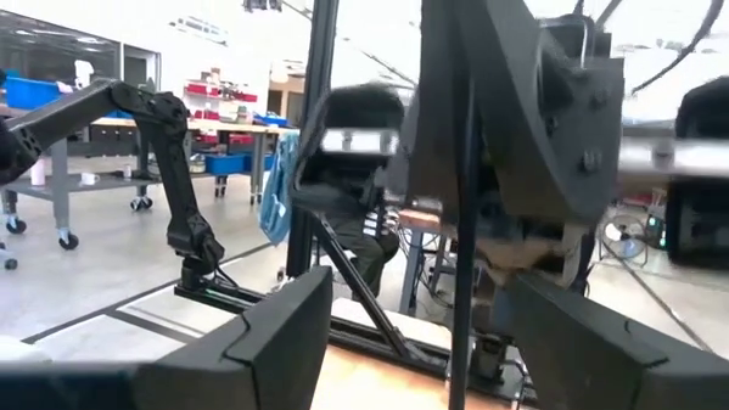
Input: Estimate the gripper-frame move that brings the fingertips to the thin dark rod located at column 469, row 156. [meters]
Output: 0.013 meters right, 0.031 meters up and 0.020 meters forward
